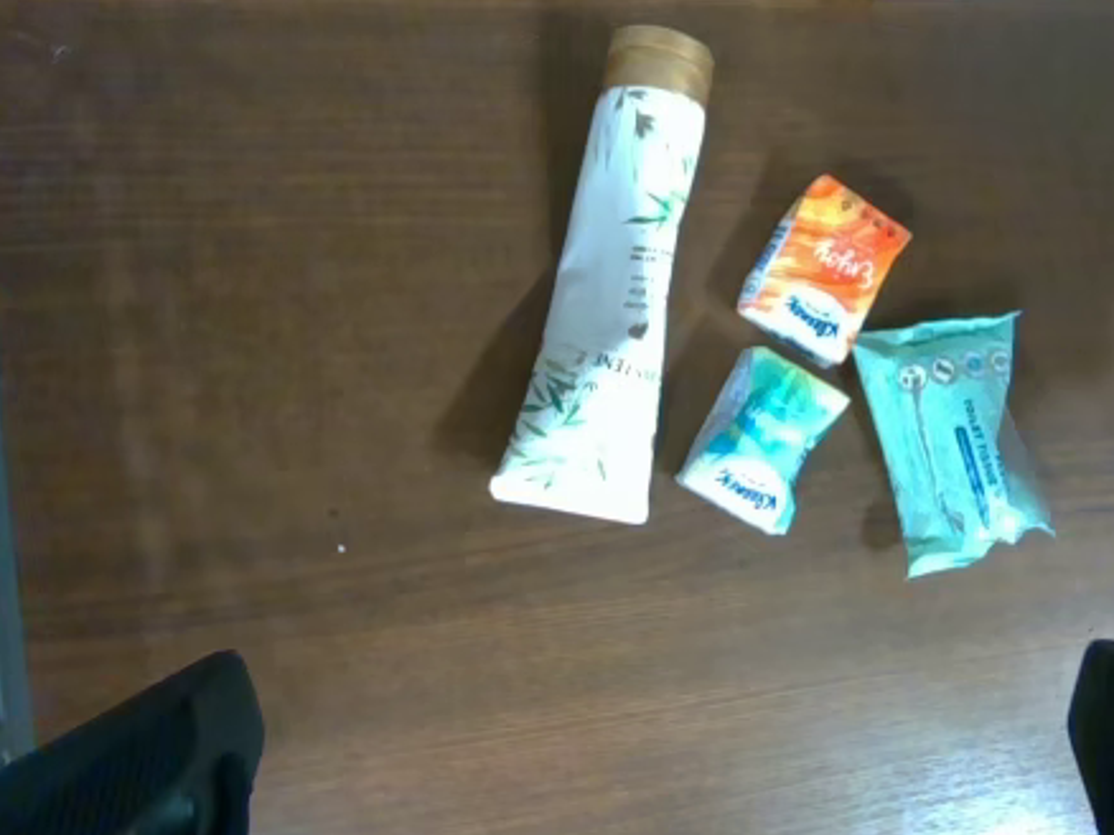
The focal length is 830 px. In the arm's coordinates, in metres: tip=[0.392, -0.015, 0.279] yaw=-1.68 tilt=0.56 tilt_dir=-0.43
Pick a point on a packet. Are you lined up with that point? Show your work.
Packet: at (779, 408)
Where the gripper would land: (544, 521)
Offset right in the picture: about 0.100 m
Offset up in the picture: about 0.052 m
Picture right, in the arm's axes = (cos(yaw), sin(yaw)) = (cos(-1.68), sin(-1.68)) = (-0.109, -0.994)
Picture up, in the arm's axes = (-sin(yaw), cos(yaw)) = (0.994, -0.109)
Move = offset right * picture right + offset up * picture up = 0.100 * (-0.109, -0.994) + 0.052 * (0.994, -0.109) = (0.041, -0.105) m
Target = tip + move = (0.392, -0.015) + (0.041, -0.105) = (0.433, -0.120) m
Length of the move = sqrt(0.041^2 + (-0.105)^2) = 0.113 m
Lined up (within 0.02 m)? 0.113 >= 0.02, so no
